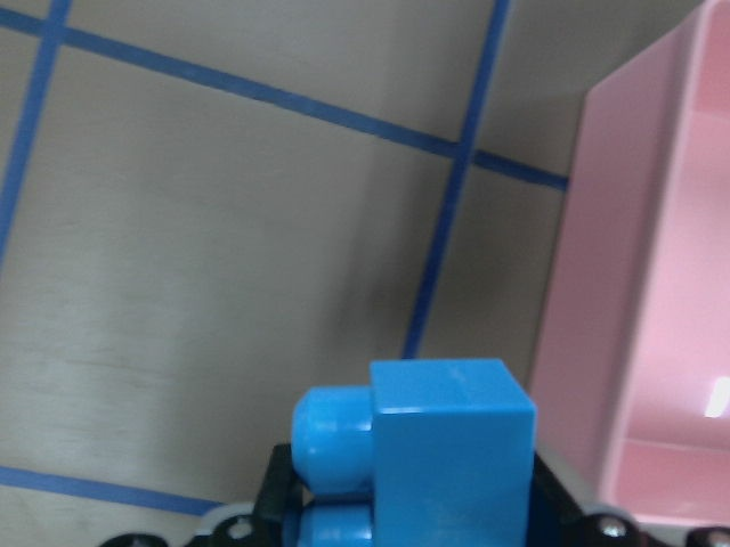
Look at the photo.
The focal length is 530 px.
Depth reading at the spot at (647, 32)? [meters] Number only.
0.348

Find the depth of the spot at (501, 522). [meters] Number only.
0.124

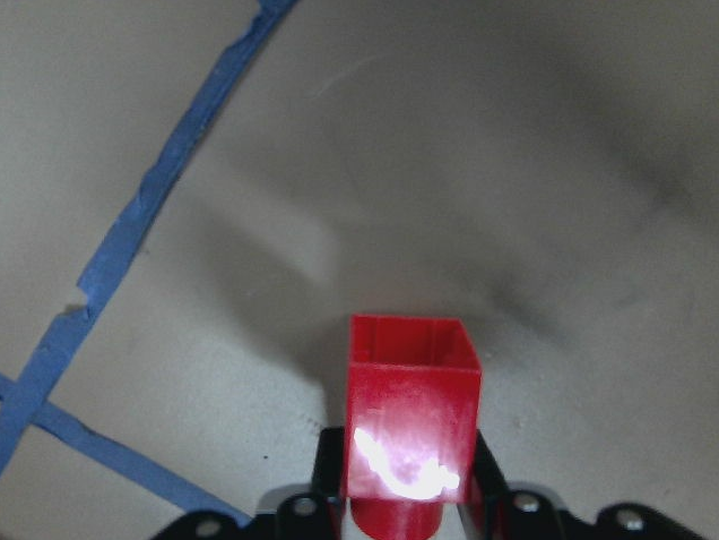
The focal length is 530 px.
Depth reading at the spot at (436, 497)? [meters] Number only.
0.125

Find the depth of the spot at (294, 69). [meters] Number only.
0.133

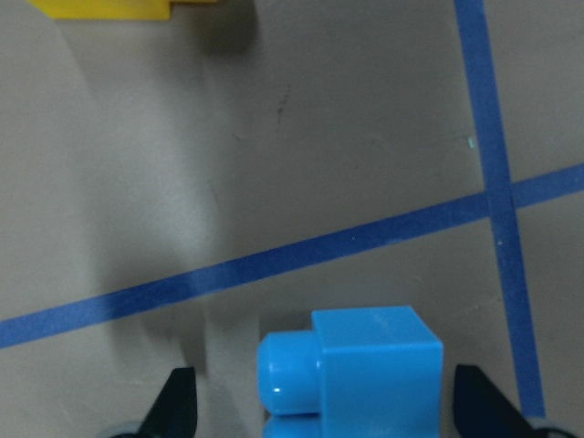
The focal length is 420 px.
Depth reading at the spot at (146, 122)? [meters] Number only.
0.144

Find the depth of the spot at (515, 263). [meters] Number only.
0.163

